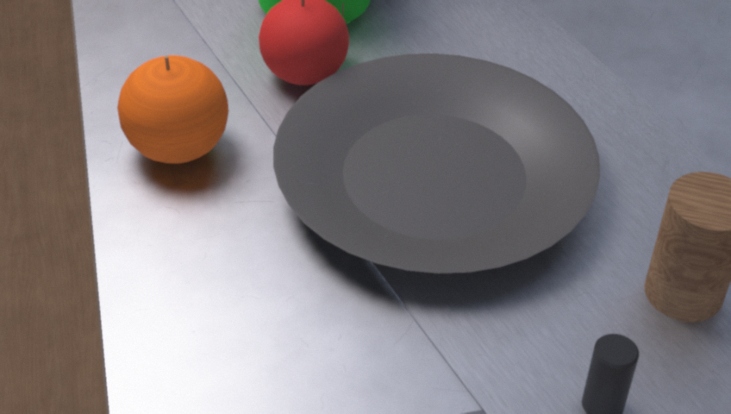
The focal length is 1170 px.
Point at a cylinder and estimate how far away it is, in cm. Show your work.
Position in the image: (692, 249)
Endpoints: (677, 319), (716, 174)
Apparent span = sqrt((716 - 677)^2 + (319 - 174)^2) = 150 px
True span ≈ 9.1 cm
Depth = focal length * true span / apparent span = 1170 * 9.1 / 150 = 71.0 cm
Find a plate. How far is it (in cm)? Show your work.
Position in the image: (436, 163)
Endpoints: (273, 163), (599, 163)
Apparent span = 599 - 273 = 326 px
True span ≈ 21.4 cm
Depth = focal length * true span / apparent span = 1170 * 21.4 / 326 = 76.8 cm
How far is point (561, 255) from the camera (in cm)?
74.1
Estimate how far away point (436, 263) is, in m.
0.709
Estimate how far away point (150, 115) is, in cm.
75.5
